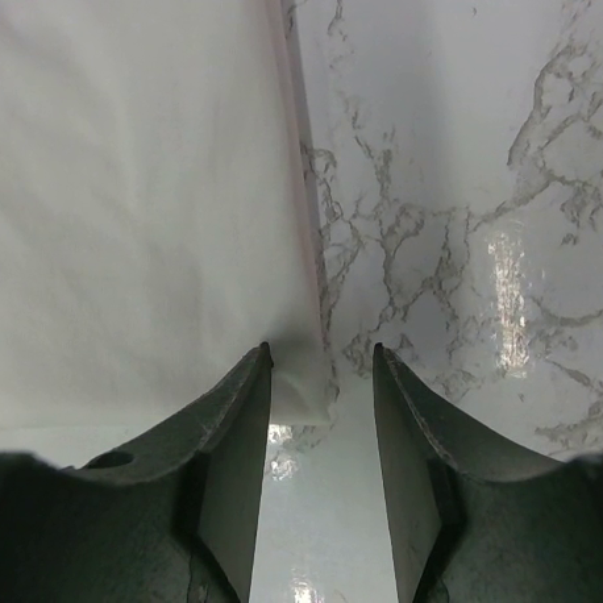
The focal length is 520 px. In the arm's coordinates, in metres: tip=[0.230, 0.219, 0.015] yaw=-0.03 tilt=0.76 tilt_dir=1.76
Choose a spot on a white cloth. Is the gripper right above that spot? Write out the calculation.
White cloth: at (109, 231)
Where the gripper would land: (325, 354)
Offset right in the picture ~ -0.068 m
Offset up in the picture ~ 0.037 m
Picture right, in the arm's axes = (cos(yaw), sin(yaw)) = (cos(-0.03), sin(-0.03)) = (1.000, -0.030)
Picture up, in the arm's axes = (-sin(yaw), cos(yaw)) = (0.030, 1.000)
Move = offset right * picture right + offset up * picture up = -0.068 * (1.000, -0.030) + 0.037 * (0.030, 1.000) = (-0.067, 0.039) m
Goal = tip + move = (0.230, 0.219) + (-0.067, 0.039) = (0.163, 0.258) m
Length of the move = sqrt((-0.067)**2 + 0.039**2) = 0.078 m
Lined up (within 0.02 m)? 0.078 >= 0.02, so no
